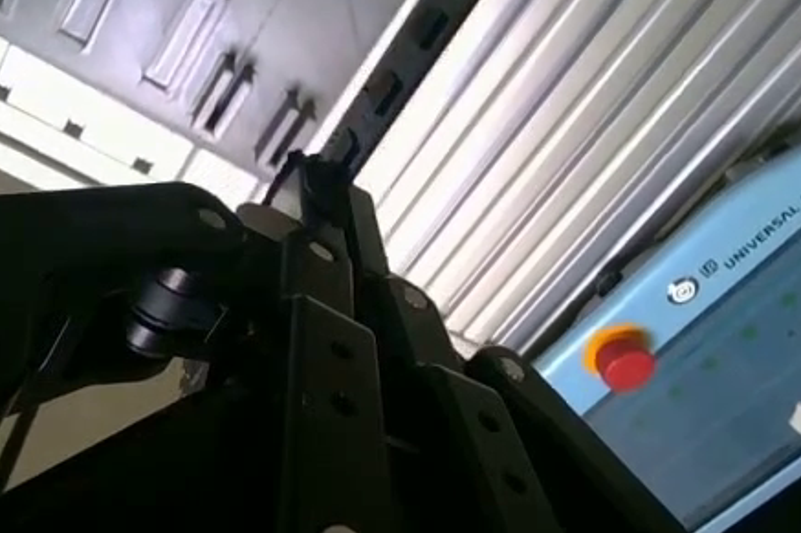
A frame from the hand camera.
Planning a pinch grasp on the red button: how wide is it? 2.8 centimetres
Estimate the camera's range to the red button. 38.7 centimetres
